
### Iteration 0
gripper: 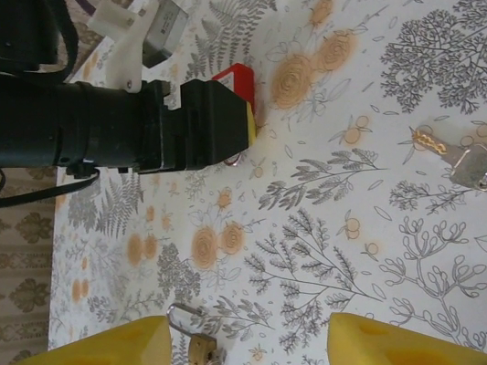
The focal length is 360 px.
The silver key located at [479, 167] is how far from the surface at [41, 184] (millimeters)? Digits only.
845
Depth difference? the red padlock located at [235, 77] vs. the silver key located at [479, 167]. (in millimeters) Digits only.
129
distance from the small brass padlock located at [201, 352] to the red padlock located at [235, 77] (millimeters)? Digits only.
242

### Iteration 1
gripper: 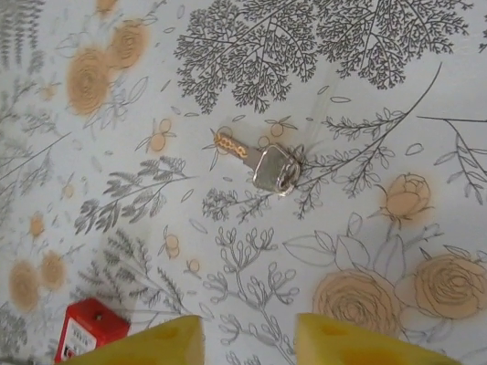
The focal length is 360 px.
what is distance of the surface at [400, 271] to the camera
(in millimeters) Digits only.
150

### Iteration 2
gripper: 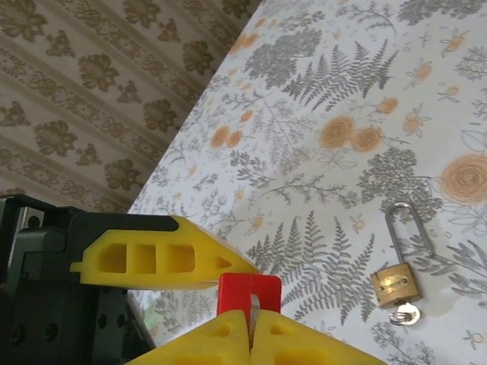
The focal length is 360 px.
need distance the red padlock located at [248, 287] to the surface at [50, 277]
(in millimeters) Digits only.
72
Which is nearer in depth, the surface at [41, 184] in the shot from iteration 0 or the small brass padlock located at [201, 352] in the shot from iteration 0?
small brass padlock located at [201, 352] in the shot from iteration 0
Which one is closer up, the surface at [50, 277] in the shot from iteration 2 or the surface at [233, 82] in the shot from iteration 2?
surface at [50, 277] in the shot from iteration 2

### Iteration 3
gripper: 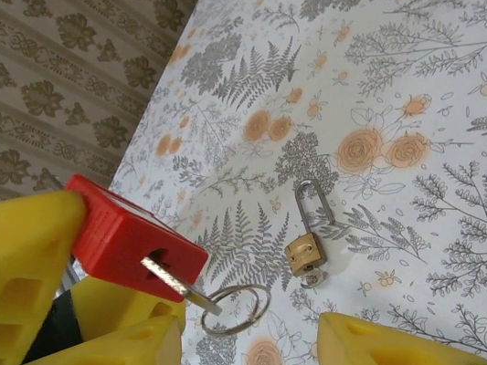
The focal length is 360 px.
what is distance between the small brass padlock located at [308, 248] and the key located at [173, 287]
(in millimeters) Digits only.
191
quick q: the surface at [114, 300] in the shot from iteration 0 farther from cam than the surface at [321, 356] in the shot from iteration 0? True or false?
True.

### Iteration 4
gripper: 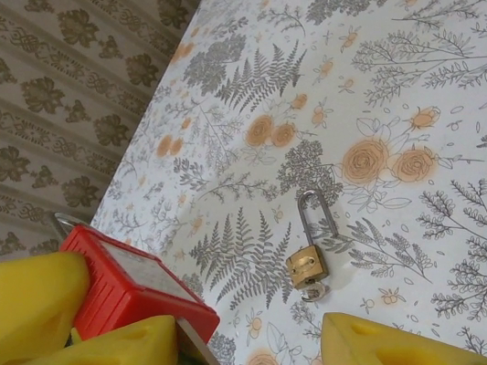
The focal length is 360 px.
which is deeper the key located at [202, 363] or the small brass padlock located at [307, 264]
small brass padlock
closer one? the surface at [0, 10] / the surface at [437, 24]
surface at [437, 24]
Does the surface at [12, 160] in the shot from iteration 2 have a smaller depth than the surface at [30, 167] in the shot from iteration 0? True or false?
False.
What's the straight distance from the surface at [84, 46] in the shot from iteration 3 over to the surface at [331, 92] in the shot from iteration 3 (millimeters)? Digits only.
546
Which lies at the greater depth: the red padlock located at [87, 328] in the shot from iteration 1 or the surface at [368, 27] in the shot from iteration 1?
red padlock located at [87, 328] in the shot from iteration 1
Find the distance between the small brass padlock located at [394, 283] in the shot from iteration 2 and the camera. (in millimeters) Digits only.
254
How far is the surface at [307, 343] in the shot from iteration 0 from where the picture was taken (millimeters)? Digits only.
245
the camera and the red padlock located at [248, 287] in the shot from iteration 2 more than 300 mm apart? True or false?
False.
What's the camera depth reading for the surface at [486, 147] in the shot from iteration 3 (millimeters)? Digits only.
229
